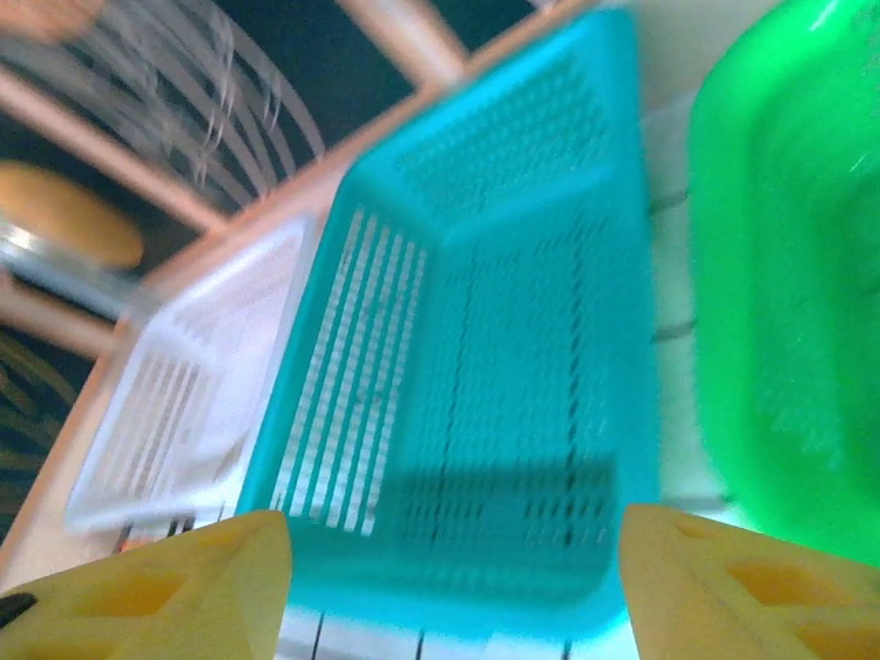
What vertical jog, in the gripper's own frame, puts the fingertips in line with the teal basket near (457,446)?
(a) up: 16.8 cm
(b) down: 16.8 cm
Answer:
(b)
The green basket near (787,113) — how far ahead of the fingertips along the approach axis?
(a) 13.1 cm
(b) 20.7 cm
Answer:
(b)
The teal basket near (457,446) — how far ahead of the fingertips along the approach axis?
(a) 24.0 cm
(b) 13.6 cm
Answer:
(a)
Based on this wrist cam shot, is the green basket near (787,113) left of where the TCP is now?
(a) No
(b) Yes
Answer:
(a)
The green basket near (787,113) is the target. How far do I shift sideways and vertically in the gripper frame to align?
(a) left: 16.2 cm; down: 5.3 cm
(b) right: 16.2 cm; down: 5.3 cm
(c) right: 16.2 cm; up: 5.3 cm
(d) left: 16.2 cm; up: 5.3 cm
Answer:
(c)
